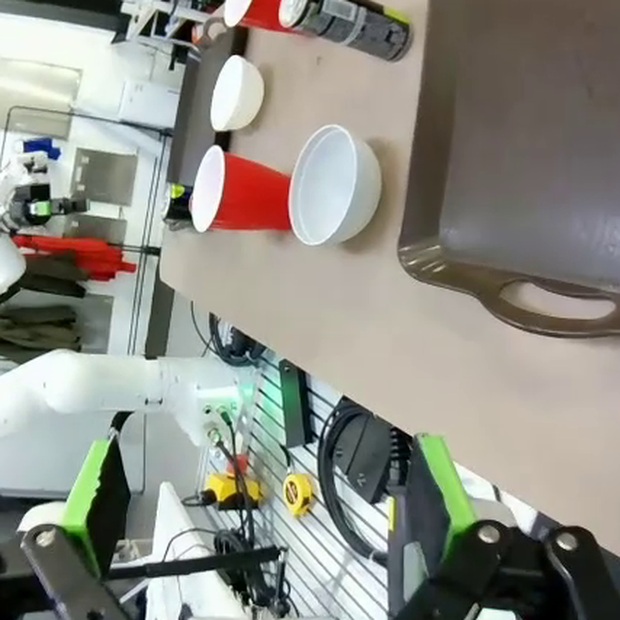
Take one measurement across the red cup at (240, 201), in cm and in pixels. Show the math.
Actual size ≈ 7.8 cm
Edges: (240, 157), (240, 228)
Apparent size = 228 - 157 = 71 px
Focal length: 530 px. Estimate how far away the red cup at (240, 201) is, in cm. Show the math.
Distance from the camera = focal length * actual size / apparent size = 530 * 7.8 / 71 = 58.2 cm
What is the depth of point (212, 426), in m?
0.996
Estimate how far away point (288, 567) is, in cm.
81.6
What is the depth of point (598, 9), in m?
0.252
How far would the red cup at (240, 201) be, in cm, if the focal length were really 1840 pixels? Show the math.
Distance from the camera = focal length * actual size / apparent size = 1840 * 7.8 / 71 = 202.1 cm
